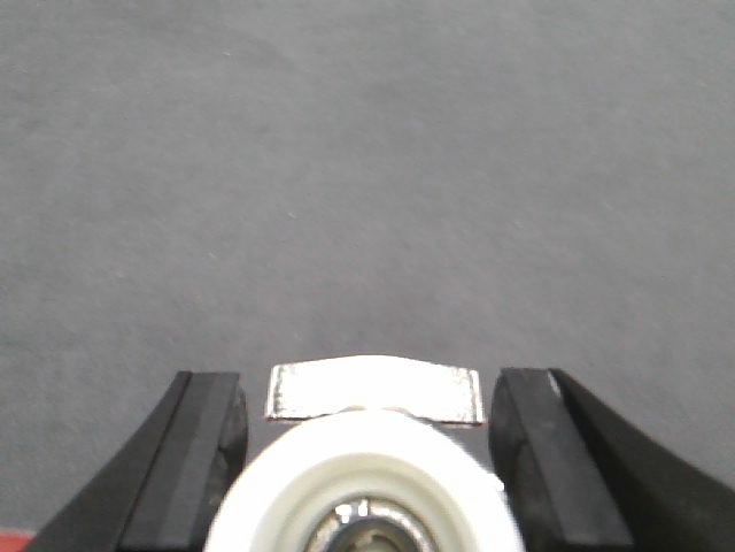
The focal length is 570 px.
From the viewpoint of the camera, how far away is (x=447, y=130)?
52.9cm

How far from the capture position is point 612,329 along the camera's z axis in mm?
404

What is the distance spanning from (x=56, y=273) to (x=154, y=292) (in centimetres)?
7.6

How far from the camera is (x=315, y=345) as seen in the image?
386mm

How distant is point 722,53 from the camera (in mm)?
613

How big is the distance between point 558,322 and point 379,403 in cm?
32.3

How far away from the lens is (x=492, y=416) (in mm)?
113

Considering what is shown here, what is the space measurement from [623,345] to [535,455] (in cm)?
34.4

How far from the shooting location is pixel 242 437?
0.354 feet

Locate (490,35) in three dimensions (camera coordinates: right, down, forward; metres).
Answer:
(0.135, -0.241, 0.622)

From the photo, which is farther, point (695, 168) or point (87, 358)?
point (695, 168)

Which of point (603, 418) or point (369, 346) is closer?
point (603, 418)

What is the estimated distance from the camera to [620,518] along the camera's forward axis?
78mm

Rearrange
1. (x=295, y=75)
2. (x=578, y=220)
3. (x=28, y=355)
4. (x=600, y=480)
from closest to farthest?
(x=600, y=480) → (x=28, y=355) → (x=578, y=220) → (x=295, y=75)

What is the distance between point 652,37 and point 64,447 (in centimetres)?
66.9

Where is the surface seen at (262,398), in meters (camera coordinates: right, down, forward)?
(-0.066, 0.089, 0.358)

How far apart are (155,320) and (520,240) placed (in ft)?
0.919

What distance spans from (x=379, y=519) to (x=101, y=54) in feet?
2.095

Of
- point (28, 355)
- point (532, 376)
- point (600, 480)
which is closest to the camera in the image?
point (600, 480)

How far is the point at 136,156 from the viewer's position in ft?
1.658

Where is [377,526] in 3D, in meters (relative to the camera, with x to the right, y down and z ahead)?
(0.002, 0.042, 0.090)

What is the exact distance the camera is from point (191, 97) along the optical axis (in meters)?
0.559
